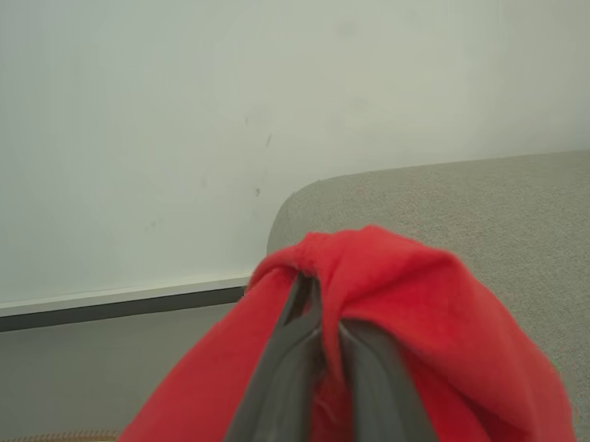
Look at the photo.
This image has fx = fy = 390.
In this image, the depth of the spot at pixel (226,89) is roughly 24.6 inches.
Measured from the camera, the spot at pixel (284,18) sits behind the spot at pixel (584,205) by 6.9 inches.
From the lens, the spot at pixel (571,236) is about 14.0 inches away.
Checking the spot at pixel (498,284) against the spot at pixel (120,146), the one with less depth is the spot at pixel (498,284).
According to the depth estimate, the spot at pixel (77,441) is 18.2 inches from the camera.
